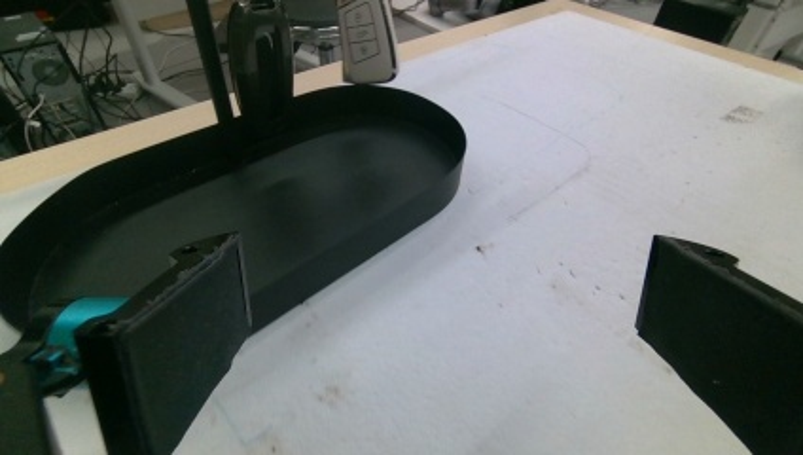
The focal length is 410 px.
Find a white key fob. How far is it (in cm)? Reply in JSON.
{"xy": [360, 48], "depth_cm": 29.0}
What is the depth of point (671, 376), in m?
0.212
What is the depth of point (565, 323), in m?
0.231
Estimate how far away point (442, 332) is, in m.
0.224
